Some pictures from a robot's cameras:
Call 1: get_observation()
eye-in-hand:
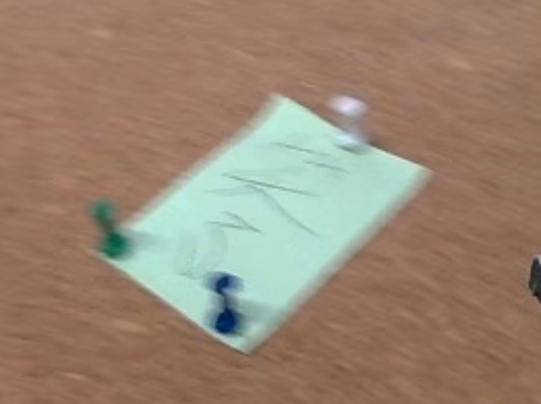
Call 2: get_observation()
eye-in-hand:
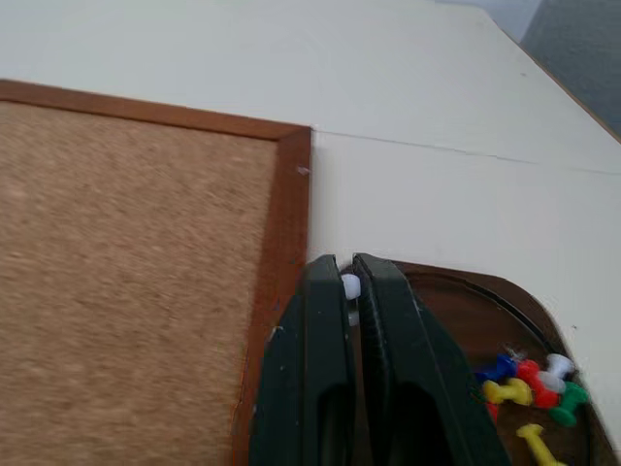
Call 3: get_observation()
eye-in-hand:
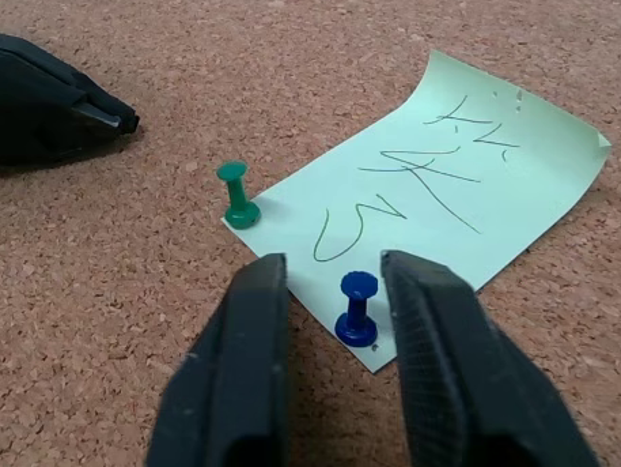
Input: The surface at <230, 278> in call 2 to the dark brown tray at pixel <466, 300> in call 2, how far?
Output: About 9.3 cm apart.
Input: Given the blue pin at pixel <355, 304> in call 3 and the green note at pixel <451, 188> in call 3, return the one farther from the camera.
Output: The green note is more distant.
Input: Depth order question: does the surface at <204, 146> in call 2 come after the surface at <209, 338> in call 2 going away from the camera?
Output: Yes.
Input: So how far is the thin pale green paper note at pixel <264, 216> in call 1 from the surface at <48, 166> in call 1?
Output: It's about 6.6 cm.
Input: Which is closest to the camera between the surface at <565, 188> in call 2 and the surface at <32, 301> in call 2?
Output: The surface at <32, 301> in call 2, by the look of it.
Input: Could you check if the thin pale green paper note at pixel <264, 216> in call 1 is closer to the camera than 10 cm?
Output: No.
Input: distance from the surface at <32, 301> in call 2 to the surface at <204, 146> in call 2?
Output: Around 10.2 cm.
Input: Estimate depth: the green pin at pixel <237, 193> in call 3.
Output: Its depth is about 11.7 cm.
